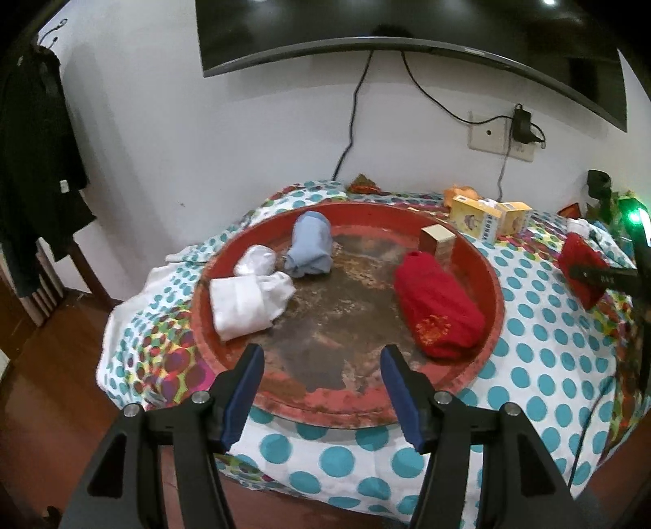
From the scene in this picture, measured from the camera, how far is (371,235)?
0.368 metres

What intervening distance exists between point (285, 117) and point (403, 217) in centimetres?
33.5

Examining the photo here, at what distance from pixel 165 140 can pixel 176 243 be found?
35.7 centimetres

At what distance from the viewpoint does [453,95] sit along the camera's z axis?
0.340 m

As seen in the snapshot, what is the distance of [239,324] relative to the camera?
0.215 metres

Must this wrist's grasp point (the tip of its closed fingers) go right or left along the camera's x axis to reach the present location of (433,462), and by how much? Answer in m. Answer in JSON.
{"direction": "right", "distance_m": 0.030}

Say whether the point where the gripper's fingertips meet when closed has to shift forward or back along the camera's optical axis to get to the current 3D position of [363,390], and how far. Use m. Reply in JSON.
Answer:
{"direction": "forward", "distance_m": 0.057}

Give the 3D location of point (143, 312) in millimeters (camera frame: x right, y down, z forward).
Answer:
(-413, 75, 470)

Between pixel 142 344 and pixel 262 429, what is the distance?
1.133 feet

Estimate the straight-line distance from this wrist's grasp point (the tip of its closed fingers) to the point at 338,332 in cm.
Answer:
10.8

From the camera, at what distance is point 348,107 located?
0.412m

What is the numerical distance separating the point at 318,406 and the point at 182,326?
18.3cm

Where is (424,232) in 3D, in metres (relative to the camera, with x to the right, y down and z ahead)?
(0.111, -0.052, 0.250)

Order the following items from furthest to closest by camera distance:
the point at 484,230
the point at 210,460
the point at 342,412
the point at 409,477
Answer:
1. the point at 484,230
2. the point at 342,412
3. the point at 409,477
4. the point at 210,460

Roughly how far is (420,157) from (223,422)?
543 mm

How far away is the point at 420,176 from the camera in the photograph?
0.476 meters

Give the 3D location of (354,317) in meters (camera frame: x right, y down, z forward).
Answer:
(0.033, 0.037, 0.249)

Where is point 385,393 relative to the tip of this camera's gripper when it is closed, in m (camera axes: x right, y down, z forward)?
(0.052, 0.056, 0.052)

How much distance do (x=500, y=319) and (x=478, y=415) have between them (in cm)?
15.3

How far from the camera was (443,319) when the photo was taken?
190 mm

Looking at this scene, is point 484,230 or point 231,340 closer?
point 231,340

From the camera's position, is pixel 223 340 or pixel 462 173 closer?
pixel 223 340

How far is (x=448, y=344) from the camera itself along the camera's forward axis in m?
0.186

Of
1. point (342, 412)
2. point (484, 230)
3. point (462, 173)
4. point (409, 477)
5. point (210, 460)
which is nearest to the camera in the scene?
point (210, 460)

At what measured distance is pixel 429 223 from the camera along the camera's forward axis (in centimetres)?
32.6

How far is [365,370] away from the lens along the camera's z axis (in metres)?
0.201

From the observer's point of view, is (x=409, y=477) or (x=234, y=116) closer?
(x=409, y=477)
